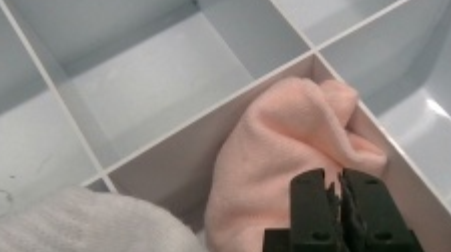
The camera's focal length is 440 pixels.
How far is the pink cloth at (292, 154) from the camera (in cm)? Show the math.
Physical span ≈ 4.9 cm
Edges: (204, 221), (353, 109)
Span in the image = sqrt((353 - 204)^2 + (221 - 109)^2) = 186 px
Depth = focal length * physical span / span in the image = 440 * 4.9 / 186 = 11.6 cm
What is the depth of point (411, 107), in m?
0.169
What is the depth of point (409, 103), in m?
0.170
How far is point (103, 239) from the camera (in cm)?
8.5
